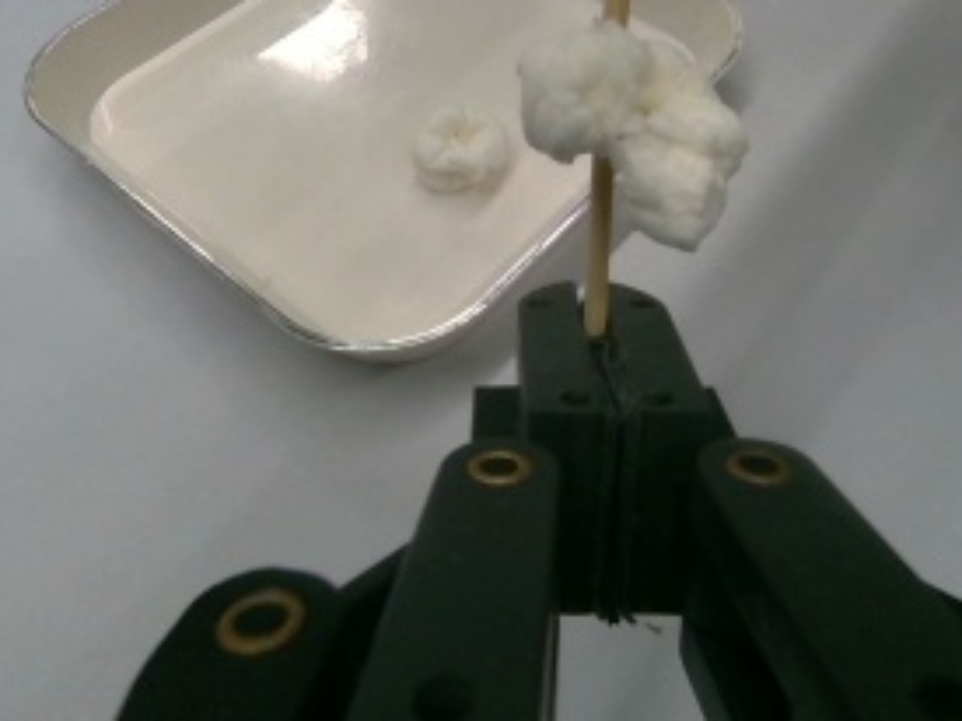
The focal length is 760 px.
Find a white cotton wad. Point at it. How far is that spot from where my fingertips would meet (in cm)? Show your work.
Where the fingertips would meet: at (572, 352), depth ~ 11.4 cm
White cotton wad: at (463, 148), depth ~ 18.5 cm
Forward = object depth - fingertip depth = 18.5 - 11.4 = 7.1 cm
Right of the fingertips ~ -2.0 cm
Down from the fingertips ~ -4.5 cm
Total distance = sqrt(forward**2 + right**2 + down**2) = sqrt(7.1**2 + (-2.0)**2 + (-4.5)**2) = 8.6 cm
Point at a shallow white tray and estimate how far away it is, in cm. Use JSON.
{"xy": [243, 89], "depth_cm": 21.7}
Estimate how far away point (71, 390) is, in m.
0.167
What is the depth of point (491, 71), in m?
0.217
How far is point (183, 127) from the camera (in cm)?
20.9
